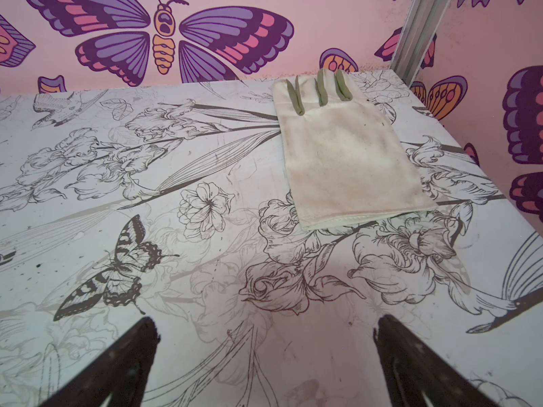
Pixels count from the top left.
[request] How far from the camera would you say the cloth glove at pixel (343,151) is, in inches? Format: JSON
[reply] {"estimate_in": 10.2}
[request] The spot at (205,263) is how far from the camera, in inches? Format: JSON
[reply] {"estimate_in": 7.5}
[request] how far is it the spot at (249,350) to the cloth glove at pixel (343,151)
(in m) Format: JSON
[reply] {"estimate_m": 0.204}
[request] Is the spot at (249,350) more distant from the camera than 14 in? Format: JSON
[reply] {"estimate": false}
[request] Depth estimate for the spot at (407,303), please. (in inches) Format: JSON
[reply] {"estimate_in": 6.8}
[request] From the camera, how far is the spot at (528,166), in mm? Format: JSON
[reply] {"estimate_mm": 256}
